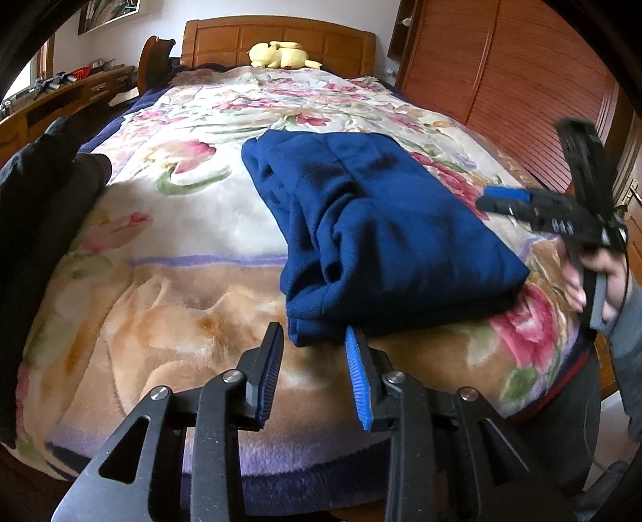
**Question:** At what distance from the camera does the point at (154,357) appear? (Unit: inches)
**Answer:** 3.9 in

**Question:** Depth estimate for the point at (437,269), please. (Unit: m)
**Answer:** 0.134 m

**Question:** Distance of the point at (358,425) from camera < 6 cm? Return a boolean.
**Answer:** false

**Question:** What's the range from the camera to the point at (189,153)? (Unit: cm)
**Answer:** 31.4 cm

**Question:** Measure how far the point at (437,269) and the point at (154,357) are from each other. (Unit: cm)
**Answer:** 16.3 cm

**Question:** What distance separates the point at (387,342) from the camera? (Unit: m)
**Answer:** 0.147 m

